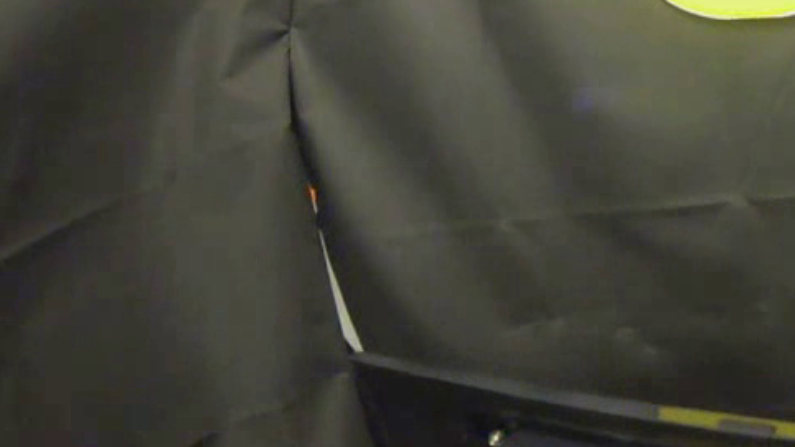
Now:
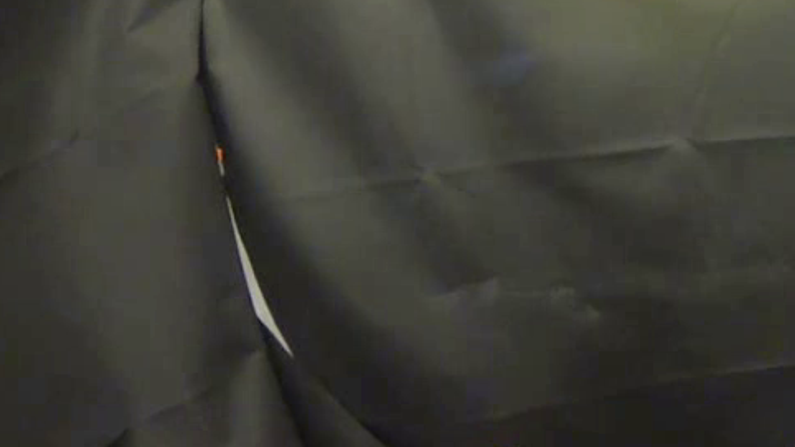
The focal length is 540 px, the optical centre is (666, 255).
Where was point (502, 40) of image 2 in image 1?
[572, 100]
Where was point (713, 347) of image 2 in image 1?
[765, 387]
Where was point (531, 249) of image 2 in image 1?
[599, 292]
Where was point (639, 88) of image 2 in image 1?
[701, 146]
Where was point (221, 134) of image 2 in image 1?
[314, 179]
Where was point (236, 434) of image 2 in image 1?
[318, 442]
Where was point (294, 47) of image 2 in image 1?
[377, 102]
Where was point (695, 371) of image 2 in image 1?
[746, 409]
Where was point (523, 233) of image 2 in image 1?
[592, 277]
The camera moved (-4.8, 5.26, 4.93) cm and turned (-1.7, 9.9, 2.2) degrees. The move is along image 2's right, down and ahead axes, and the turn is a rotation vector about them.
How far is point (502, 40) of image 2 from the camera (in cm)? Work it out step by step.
Match in image 1: (572, 100)
Lens distortion: too large to triangulate
Depth by eye: about 58.4 cm
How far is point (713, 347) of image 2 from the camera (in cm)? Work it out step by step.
Match in image 1: (765, 387)
Lens distortion: too large to triangulate
Depth by eye: about 76.9 cm
